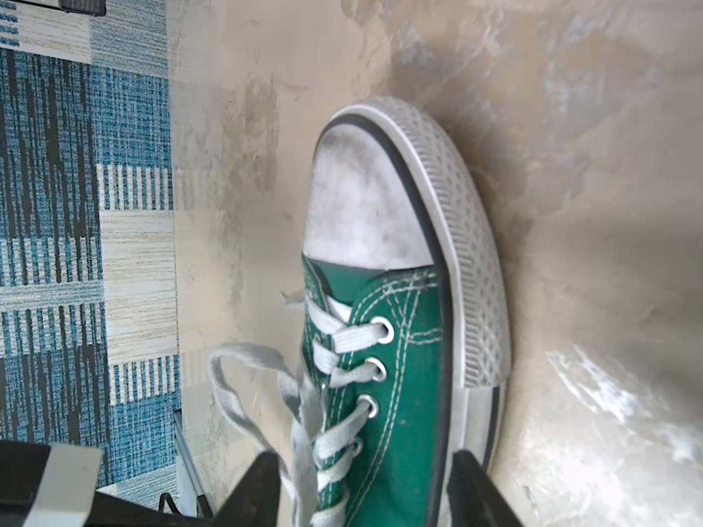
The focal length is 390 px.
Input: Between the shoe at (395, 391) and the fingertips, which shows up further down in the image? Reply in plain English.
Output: The fingertips are further down in the image.
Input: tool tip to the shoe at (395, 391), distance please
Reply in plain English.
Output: Straight-line range from the fingertips to the shoe at (395, 391): 4.5 cm.
